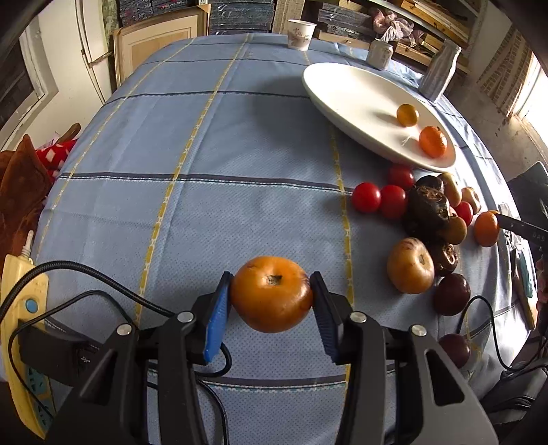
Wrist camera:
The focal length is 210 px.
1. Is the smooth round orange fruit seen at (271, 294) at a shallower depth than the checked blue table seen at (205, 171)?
yes
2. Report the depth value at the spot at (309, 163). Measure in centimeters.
20.0 cm
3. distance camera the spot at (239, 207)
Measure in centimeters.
17.1 cm
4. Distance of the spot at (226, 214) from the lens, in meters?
0.168 m
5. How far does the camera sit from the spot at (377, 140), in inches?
6.8 in
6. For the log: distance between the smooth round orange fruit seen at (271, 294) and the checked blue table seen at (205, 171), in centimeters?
13.5 cm
